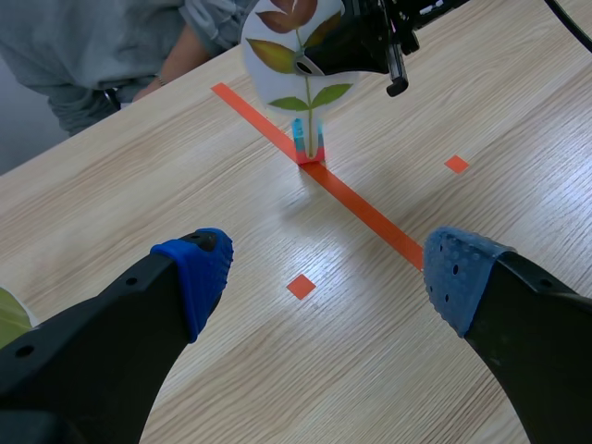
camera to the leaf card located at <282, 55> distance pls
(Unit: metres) Depth: 0.292 meters.
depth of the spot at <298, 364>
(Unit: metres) Somewhere near 0.303 meters.
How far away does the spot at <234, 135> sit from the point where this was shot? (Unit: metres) I'd estimate 0.463 meters.
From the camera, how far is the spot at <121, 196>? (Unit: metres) 0.433 meters.
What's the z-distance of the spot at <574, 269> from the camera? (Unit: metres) Close to 0.316 meters.
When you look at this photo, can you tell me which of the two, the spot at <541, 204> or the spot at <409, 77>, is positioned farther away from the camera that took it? My answer is the spot at <409, 77>.
